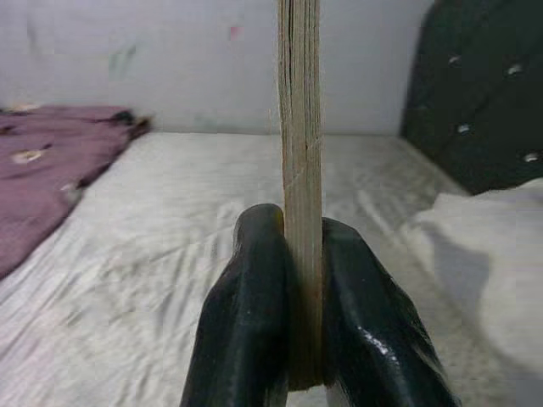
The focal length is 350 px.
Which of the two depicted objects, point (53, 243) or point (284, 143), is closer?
point (284, 143)

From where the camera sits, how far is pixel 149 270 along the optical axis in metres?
0.684

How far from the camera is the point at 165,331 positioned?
55.9 centimetres

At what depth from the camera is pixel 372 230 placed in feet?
2.755

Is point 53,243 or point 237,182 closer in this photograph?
point 53,243

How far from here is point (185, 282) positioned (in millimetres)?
658

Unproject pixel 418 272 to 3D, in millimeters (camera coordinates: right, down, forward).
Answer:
(301, 142, 710)

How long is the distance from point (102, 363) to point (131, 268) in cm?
21.5

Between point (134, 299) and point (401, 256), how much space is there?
0.549m

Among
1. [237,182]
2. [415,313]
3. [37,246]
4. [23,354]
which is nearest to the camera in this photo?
[415,313]

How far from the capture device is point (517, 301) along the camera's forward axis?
48.0 centimetres

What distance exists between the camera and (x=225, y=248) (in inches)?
29.73

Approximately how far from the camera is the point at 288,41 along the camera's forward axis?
0.261ft

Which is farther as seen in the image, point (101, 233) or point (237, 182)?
point (237, 182)

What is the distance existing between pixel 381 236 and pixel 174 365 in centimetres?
53.0

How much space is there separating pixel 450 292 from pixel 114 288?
1.982 ft

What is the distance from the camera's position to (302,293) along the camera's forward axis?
0.076 metres

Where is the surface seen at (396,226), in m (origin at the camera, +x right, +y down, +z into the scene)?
(0.308, 0.058, 0.857)

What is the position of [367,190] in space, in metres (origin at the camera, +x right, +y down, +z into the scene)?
(0.282, -0.039, 1.022)

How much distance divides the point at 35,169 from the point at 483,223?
1141mm

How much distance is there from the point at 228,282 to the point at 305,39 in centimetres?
5.6

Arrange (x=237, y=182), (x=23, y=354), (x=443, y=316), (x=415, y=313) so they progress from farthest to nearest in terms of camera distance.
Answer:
(x=237, y=182) > (x=443, y=316) > (x=23, y=354) > (x=415, y=313)

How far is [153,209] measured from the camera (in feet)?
2.922
